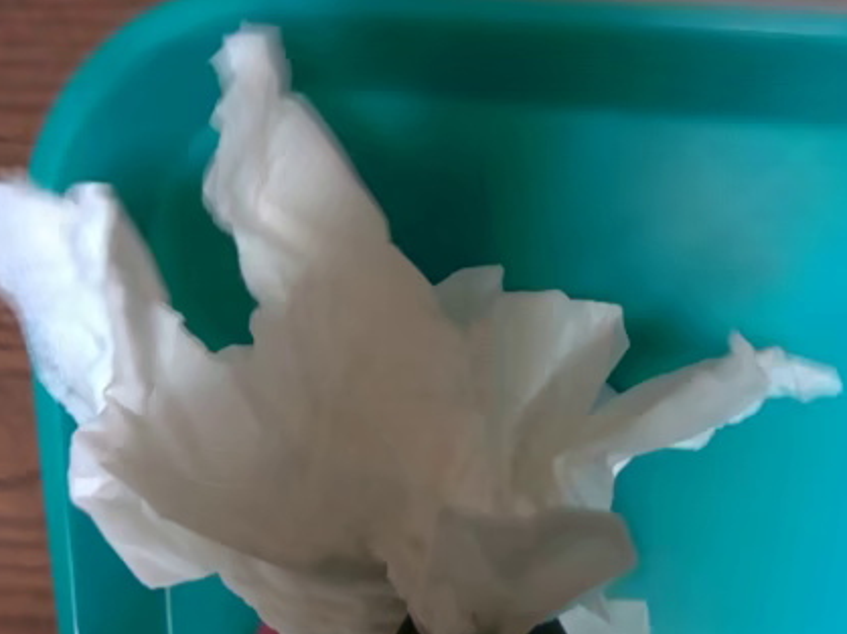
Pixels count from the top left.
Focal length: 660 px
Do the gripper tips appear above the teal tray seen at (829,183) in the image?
No.
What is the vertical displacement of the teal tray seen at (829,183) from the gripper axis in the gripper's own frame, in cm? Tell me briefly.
Around 5.0 cm up, I think.
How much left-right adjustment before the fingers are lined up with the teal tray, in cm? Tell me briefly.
It's 6.2 cm to the right.
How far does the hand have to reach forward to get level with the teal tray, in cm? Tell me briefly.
Close to 4.6 cm.
